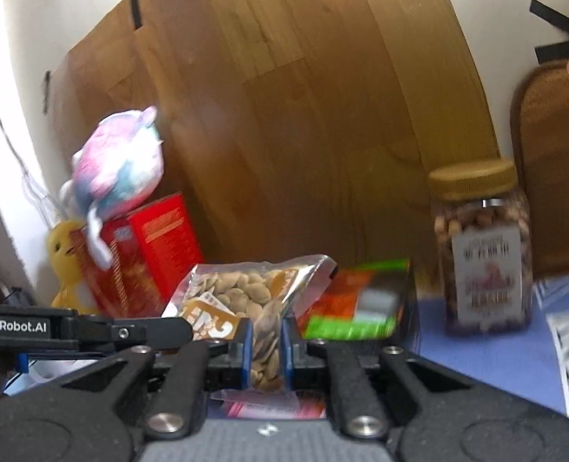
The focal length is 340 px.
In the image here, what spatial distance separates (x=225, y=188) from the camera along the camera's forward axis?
18.17 inches

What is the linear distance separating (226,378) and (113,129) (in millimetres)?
409

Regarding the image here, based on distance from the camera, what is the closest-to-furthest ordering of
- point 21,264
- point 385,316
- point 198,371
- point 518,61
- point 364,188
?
point 198,371 → point 385,316 → point 518,61 → point 364,188 → point 21,264

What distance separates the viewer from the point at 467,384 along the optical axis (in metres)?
0.066

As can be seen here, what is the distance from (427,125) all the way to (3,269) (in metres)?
1.015

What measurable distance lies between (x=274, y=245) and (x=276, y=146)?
0.456ft

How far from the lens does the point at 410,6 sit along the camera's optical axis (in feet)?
0.890

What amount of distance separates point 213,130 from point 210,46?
0.376ft

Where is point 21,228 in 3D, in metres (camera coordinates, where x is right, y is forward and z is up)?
(-0.615, 0.616, 0.014)

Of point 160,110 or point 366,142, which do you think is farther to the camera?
point 160,110

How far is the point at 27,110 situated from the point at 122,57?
409 mm

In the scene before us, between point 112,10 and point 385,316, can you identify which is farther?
point 112,10

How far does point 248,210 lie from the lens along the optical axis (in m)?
0.460

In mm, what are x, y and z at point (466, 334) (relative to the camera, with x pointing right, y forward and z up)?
(174, 275, -95)

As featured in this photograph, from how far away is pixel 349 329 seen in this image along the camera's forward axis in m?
0.214

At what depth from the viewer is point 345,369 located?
79 mm

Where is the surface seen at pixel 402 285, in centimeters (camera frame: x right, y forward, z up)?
(9.3, 25.2, -4.2)

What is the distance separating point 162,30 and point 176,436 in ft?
1.626

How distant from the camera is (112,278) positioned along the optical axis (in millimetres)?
439

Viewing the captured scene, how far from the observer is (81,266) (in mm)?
488

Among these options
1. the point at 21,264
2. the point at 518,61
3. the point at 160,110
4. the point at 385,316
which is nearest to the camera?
the point at 385,316

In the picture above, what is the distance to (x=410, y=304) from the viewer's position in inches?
10.04

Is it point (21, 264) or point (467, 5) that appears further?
point (21, 264)
